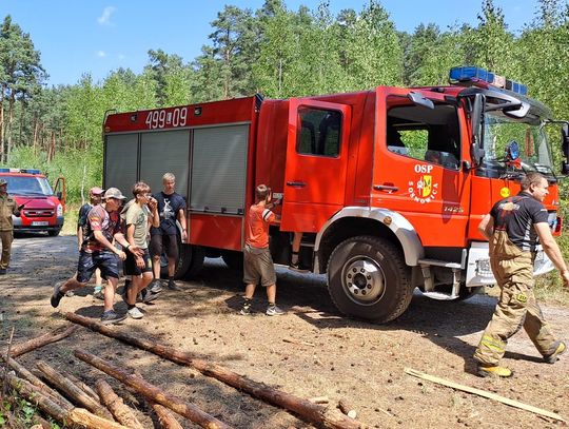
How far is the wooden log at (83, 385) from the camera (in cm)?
375.6
